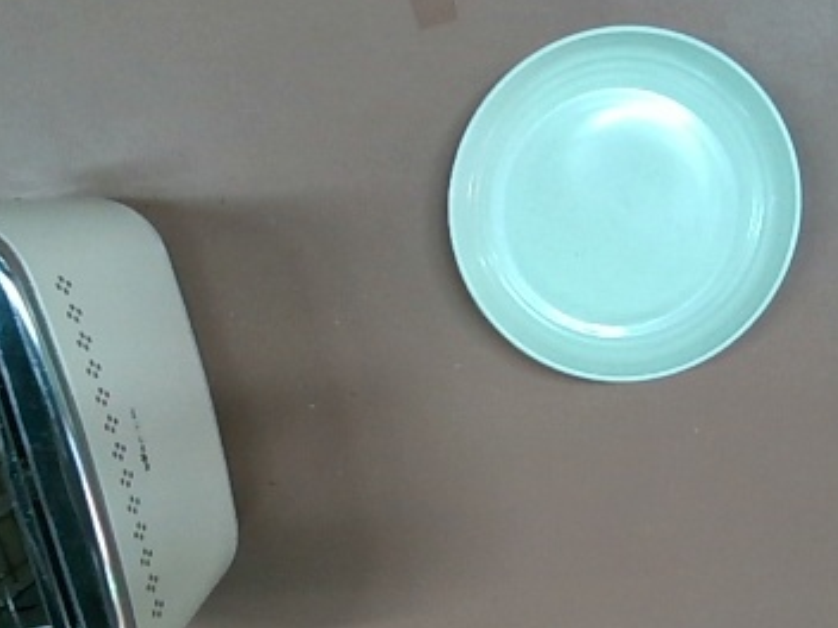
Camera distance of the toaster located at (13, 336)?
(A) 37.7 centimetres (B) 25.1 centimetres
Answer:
(A)
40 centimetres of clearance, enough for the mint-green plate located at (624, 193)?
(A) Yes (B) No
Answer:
(A)
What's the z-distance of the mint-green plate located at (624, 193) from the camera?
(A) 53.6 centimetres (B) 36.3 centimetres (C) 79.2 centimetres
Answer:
(A)
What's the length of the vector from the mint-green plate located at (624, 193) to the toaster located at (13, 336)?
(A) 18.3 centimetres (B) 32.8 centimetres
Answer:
(B)
